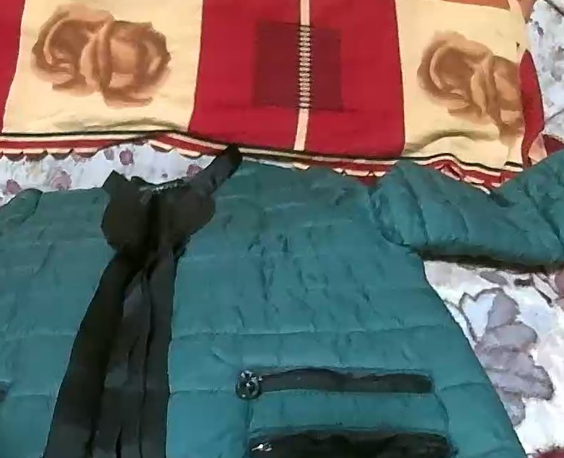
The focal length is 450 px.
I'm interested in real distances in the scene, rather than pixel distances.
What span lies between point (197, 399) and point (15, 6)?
0.63 metres

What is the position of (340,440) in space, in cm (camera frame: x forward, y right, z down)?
(21.2, 3.4, 10.7)

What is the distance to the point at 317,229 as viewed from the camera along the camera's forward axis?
0.40m

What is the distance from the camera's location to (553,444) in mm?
239

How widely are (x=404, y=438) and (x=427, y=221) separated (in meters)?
0.22

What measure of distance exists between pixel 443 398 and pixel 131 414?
181mm

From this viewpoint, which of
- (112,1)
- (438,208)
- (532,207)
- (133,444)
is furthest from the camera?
(112,1)

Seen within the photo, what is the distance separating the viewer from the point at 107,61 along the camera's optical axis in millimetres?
558

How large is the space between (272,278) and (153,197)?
216mm

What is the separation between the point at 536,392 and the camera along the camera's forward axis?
27.5 cm

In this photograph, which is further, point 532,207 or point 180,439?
point 532,207

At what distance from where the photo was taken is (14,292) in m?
0.31

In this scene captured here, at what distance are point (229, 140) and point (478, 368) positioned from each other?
1.350 feet

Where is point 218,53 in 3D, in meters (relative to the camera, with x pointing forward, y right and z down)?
(0.571, -0.074, -0.243)

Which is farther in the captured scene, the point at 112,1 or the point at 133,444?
the point at 112,1

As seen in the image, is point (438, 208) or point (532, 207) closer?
point (438, 208)

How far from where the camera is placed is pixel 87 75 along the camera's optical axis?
556mm

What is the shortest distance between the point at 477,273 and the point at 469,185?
0.15m

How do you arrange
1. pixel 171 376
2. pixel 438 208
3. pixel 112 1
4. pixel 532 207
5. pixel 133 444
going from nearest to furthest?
pixel 133 444, pixel 171 376, pixel 438 208, pixel 532 207, pixel 112 1

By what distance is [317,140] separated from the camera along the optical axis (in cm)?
57.6

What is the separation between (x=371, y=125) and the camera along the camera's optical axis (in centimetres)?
58.3

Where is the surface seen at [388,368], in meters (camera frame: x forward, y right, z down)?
(0.255, 0.066, 0.080)

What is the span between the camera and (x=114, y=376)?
244 millimetres
